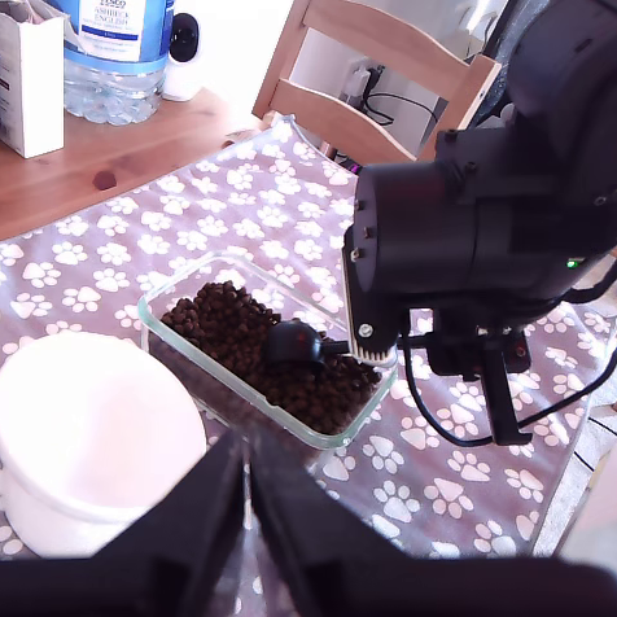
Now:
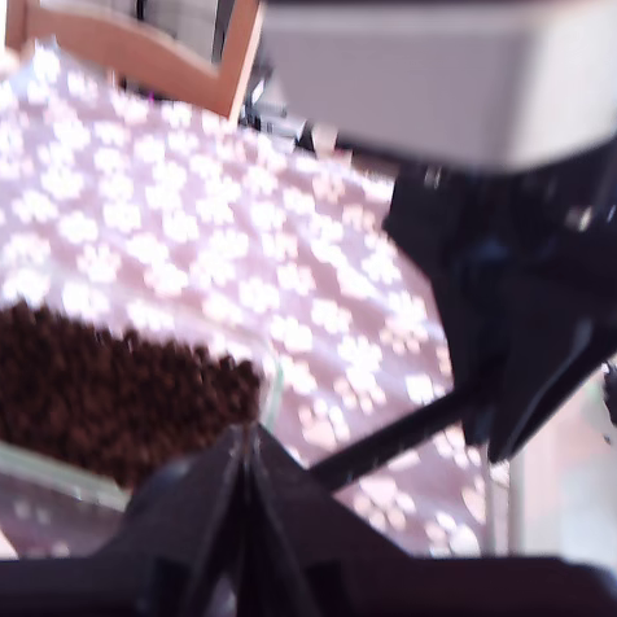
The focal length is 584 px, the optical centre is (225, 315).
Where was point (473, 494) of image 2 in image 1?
[524, 518]
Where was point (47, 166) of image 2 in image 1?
[264, 203]
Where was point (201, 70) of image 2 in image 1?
[403, 152]
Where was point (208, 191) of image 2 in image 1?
hidden
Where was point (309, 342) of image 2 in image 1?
[426, 375]
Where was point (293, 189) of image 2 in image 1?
hidden
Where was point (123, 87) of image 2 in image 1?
[333, 160]
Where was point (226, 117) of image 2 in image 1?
hidden
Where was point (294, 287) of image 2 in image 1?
hidden
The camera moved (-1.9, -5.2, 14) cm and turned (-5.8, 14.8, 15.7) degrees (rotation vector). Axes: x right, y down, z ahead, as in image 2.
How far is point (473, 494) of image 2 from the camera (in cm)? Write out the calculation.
Match in image 1: (524, 518)
Lens distortion: small
With the camera's turn undone = (524, 518) rotated by (5.8, -14.8, -15.7) degrees = (379, 380)
Disparity in y = 380 - 494 = -114 px
Pixels from centre = 380 - 315 = 65 px
Depth = (focal length * move down - pixels from centre * move ahead) / disparity = (584 * (-5.2) - 65 * 14) / (-114) = (-3036.8 - 910) / (-114) = -3946.8 / (-114) = 34.6 cm
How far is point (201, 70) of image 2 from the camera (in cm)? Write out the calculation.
Match in image 1: (403, 152)
Lens distortion: small
With the camera's turn undone = (403, 152) rotated by (5.8, -14.8, -15.7) degrees = (194, 71)
Disparity in x = 194 - 201 = -7 px, too small to triangulate
Depth ~ 68.2 cm
